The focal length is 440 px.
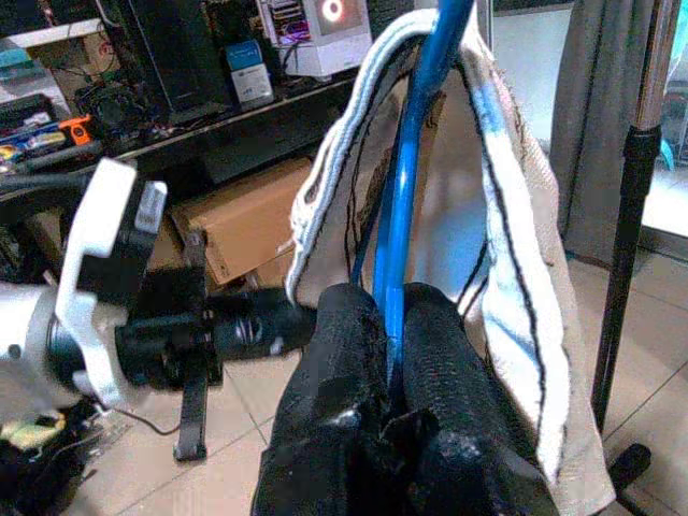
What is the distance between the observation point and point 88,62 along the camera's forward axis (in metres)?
1.167

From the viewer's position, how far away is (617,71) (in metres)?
0.957

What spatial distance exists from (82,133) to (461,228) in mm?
1143

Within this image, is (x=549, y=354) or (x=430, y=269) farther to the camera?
(x=430, y=269)

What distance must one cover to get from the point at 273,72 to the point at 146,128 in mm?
433

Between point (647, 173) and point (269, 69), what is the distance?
3.640 feet

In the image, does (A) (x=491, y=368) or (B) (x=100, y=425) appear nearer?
(A) (x=491, y=368)

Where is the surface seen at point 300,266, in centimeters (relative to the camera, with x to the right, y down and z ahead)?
(-1.3, 0.4, 13.4)

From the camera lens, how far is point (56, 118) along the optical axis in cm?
109.1

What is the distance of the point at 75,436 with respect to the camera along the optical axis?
1.088 metres

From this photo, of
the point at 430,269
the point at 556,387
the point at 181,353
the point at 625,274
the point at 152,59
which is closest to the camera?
the point at 556,387

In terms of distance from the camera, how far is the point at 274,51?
130.1 centimetres

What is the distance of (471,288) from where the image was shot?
12.9cm

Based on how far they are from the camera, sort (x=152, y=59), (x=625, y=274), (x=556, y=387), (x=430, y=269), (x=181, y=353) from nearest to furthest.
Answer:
(x=556, y=387) < (x=430, y=269) < (x=181, y=353) < (x=625, y=274) < (x=152, y=59)

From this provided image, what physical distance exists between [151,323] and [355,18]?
119.6cm

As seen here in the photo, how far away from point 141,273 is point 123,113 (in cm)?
111.8

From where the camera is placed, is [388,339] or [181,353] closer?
[388,339]

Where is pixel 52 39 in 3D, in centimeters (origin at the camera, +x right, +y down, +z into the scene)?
(-75.0, -55.2, 110.2)

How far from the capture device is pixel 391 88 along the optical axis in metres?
0.093

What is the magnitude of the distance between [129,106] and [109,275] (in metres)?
1.137

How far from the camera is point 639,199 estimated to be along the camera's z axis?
0.507m

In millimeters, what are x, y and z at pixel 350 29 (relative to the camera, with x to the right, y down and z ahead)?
(19, -616, 1179)

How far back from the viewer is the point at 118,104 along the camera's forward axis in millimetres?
1116
